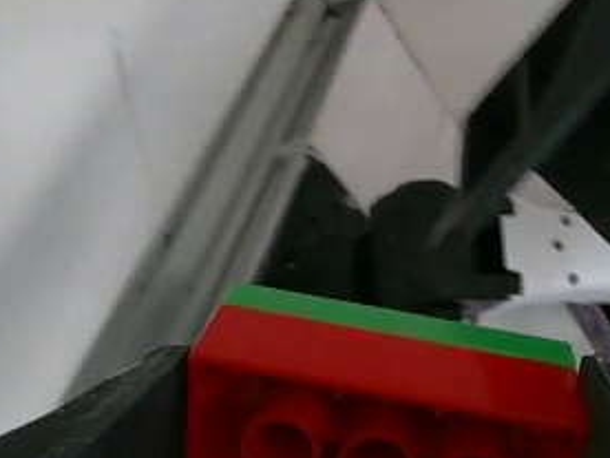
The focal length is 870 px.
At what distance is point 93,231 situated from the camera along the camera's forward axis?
1.524 ft

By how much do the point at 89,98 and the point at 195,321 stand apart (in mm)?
136

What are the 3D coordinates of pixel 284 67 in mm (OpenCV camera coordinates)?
(-14, -119, 661)

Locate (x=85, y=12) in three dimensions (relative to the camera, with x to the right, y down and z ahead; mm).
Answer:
(-118, -117, 497)

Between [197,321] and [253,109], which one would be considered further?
[253,109]

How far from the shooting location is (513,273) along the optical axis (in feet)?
1.562

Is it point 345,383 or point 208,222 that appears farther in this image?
point 208,222

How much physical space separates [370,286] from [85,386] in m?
0.171

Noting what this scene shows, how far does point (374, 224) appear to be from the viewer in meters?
0.497

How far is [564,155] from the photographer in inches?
9.40

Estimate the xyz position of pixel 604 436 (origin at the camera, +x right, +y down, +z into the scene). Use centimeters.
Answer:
(4.1, 2.9, 11.5)

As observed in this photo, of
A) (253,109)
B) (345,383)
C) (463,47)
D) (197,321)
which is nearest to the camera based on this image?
(345,383)

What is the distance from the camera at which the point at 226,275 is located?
54.7cm

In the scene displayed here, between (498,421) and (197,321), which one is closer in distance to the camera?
(498,421)

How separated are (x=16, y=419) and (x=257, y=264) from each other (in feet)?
0.602

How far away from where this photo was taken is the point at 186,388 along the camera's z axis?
142 millimetres

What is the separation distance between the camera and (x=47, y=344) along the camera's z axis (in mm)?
426

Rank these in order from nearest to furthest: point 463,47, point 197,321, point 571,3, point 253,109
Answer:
point 571,3 → point 197,321 → point 253,109 → point 463,47

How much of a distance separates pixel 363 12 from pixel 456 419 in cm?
63.7

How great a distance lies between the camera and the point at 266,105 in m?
0.628

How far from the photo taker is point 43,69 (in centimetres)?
46.6

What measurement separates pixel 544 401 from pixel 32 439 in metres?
0.075

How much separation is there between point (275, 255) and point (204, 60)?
0.131 m
